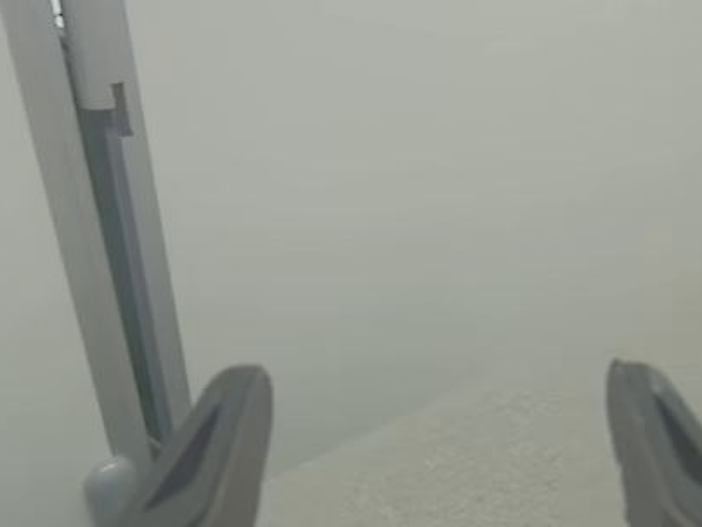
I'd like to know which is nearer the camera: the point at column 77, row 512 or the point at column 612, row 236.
Of the point at column 77, row 512 and the point at column 612, row 236, the shallower in depth is the point at column 77, row 512.
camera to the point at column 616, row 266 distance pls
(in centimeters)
Looking through the camera, the point at column 616, row 266 is about 92.0 centimetres away.
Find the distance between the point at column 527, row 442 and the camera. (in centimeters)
The estimated depth of the point at column 527, row 442 from the camera is 40.3 centimetres.
